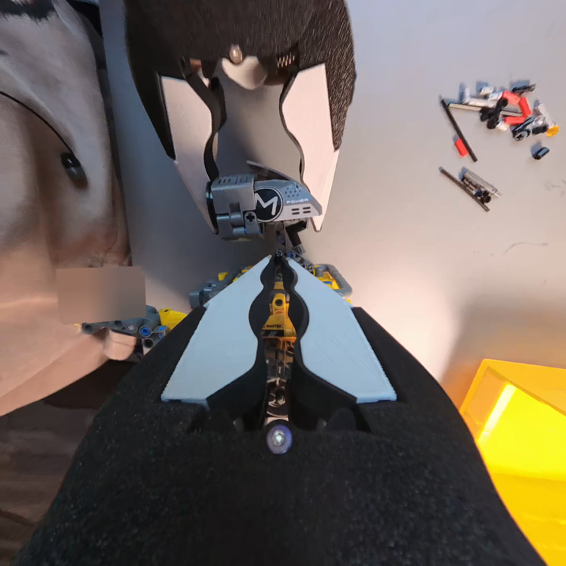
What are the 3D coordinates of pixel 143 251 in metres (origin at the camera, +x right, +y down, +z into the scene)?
(-0.153, -0.035, 0.263)

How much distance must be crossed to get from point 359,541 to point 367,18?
307 millimetres

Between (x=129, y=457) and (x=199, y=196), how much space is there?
15.3 centimetres

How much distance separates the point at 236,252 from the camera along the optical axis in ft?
0.86

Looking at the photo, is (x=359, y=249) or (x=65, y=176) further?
(x=359, y=249)

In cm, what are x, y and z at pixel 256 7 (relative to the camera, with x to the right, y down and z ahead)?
(-1.1, -11.2, 9.7)

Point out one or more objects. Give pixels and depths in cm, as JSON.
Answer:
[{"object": "table", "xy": [505, 110], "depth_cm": 21.3}]

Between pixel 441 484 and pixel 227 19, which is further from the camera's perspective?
pixel 227 19

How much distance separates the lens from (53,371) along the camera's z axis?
0.853ft

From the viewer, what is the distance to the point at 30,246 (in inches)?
6.78

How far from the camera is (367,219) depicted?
0.25m

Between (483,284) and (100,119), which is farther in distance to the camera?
(483,284)

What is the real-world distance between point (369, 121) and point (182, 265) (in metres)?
0.23

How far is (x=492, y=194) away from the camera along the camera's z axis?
235 mm

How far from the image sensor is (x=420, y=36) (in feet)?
0.65

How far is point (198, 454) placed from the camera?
49 millimetres

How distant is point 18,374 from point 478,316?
0.46 metres

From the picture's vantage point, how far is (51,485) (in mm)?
1439
